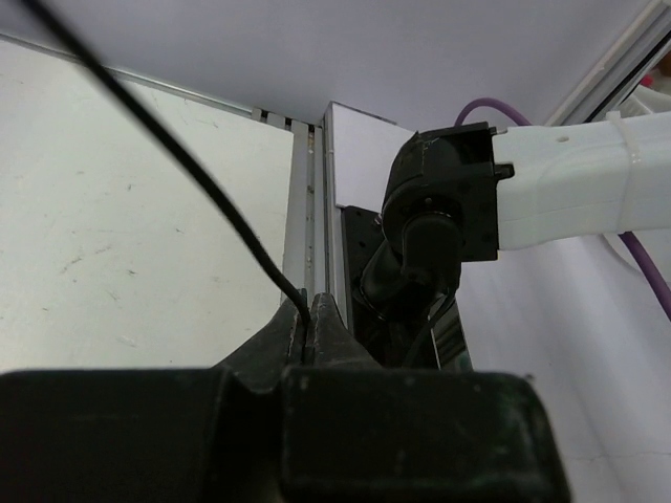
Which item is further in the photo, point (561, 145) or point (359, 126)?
point (359, 126)

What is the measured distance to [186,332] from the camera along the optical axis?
26.7cm

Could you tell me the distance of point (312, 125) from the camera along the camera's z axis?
0.523 metres

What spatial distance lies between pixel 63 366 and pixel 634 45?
63.1 centimetres

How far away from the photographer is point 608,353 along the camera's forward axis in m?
0.423

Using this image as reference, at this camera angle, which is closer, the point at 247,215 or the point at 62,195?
the point at 62,195

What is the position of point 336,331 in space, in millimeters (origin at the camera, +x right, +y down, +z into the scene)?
(2, 19, 103)

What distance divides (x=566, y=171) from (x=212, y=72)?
40.2cm

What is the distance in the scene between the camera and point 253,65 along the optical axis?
0.472 meters

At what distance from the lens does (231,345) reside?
274 millimetres

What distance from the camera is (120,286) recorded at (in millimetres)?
270

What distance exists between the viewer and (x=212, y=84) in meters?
0.482

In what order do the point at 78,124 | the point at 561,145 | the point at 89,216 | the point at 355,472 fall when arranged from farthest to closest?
1. the point at 78,124
2. the point at 89,216
3. the point at 561,145
4. the point at 355,472

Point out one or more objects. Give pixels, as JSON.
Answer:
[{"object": "cord", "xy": [199, 178]}]

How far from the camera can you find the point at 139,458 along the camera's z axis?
0.100 feet

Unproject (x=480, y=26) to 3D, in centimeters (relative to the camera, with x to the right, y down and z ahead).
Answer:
(17.3, -25.9, 46.2)

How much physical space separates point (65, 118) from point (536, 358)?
0.468m

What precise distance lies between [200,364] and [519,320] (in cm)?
30.7
